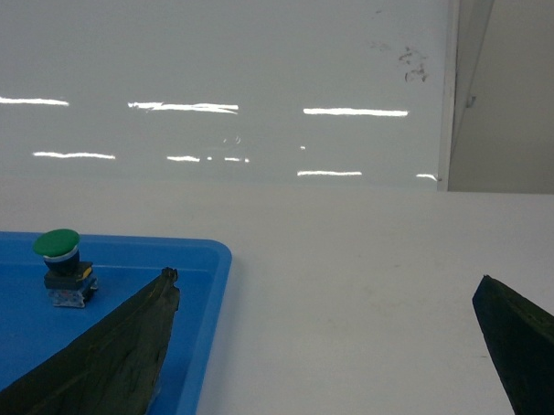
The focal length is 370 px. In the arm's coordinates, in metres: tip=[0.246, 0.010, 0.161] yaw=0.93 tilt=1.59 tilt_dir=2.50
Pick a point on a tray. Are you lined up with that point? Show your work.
Tray: at (47, 324)
Where the gripper would land if lowered straight down: below the picture
Offset right in the picture ~ -0.244 m
Offset up in the picture ~ 0.172 m
Picture right, in the arm's axes = (cos(yaw), sin(yaw)) = (cos(0.93), sin(0.93)) = (0.598, 0.802)
Picture up, in the arm's axes = (-sin(yaw), cos(yaw)) = (-0.802, 0.598)
Move = offset right * picture right + offset up * picture up = -0.244 * (0.598, 0.802) + 0.172 * (-0.802, 0.598) = (-0.284, -0.093) m
Goal = tip + move = (0.246, 0.010) + (-0.284, -0.093) = (-0.038, -0.083) m
Distance to move = sqrt((-0.284)**2 + (-0.093)**2) = 0.299 m
Lined up (within 0.02 m)? 0.299 >= 0.02, so no
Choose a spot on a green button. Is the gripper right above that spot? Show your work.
Green button: at (58, 241)
Where the gripper would land if lowered straight down: below the picture
Offset right in the picture ~ -0.230 m
Offset up in the picture ~ 0.203 m
Picture right, in the arm's axes = (cos(yaw), sin(yaw)) = (cos(0.93), sin(0.93)) = (0.598, 0.802)
Picture up, in the arm's axes = (-sin(yaw), cos(yaw)) = (-0.802, 0.598)
Move = offset right * picture right + offset up * picture up = -0.230 * (0.598, 0.802) + 0.203 * (-0.802, 0.598) = (-0.300, -0.063) m
Goal = tip + move = (0.246, 0.010) + (-0.300, -0.063) = (-0.054, -0.053) m
Distance to move = sqrt((-0.300)**2 + (-0.063)**2) = 0.307 m
Lined up (within 0.02 m)? 0.307 >= 0.02, so no
